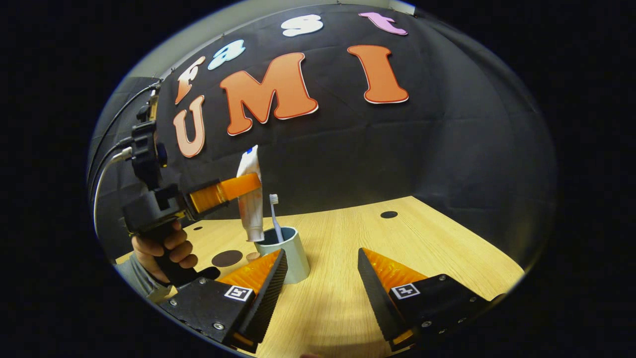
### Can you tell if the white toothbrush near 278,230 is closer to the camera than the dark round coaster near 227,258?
Yes.

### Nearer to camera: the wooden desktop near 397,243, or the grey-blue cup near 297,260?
The grey-blue cup.

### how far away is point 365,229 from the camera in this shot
37.2 centimeters.

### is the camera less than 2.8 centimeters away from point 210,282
No.

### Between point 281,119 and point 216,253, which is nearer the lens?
Point 216,253.

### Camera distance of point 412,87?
36.8 centimeters.

